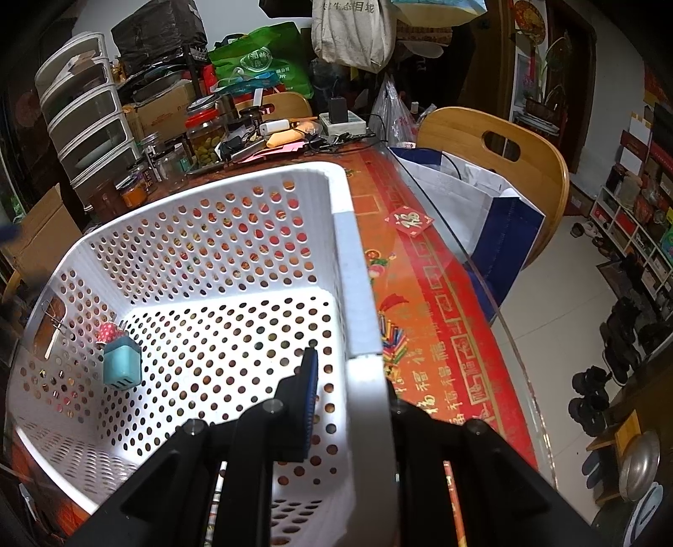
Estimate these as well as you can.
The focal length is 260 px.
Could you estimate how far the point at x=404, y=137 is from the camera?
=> approx. 65.6 centimetres
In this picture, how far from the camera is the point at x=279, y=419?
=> approx. 7.7 centimetres
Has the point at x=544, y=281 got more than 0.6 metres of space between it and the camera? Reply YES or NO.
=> YES
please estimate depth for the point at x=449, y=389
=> approx. 18.1 centimetres
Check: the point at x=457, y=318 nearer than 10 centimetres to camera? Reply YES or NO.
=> NO
